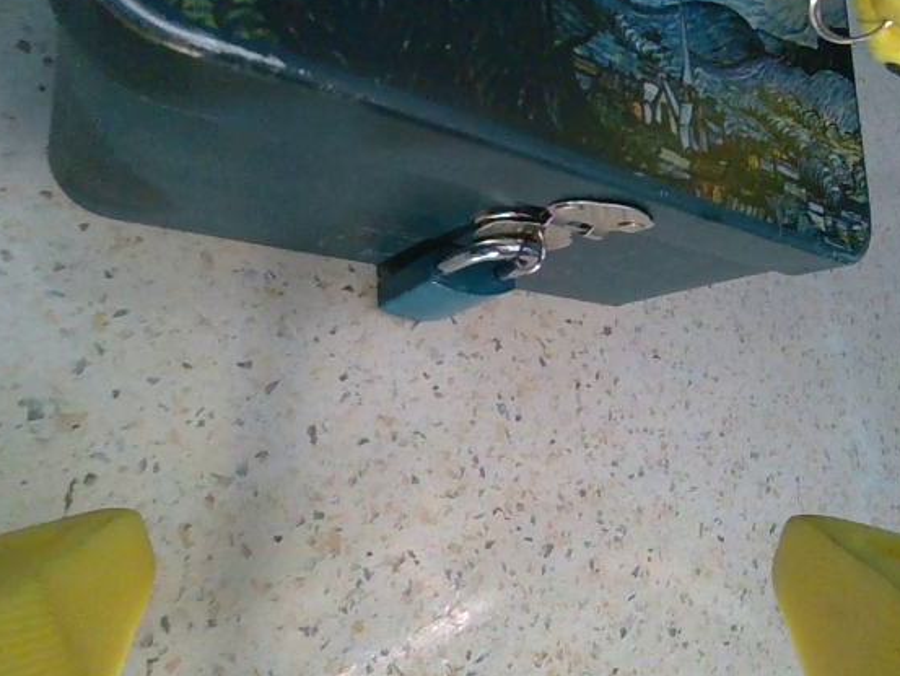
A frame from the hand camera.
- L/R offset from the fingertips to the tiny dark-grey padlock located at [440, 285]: Left: 0.5 cm
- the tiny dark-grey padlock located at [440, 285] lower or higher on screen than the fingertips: Higher
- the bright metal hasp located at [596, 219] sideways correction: Right: 2.4 cm
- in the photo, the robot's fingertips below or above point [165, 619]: Above
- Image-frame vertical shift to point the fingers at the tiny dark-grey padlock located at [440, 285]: Up
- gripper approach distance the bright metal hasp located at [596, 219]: 4.3 cm
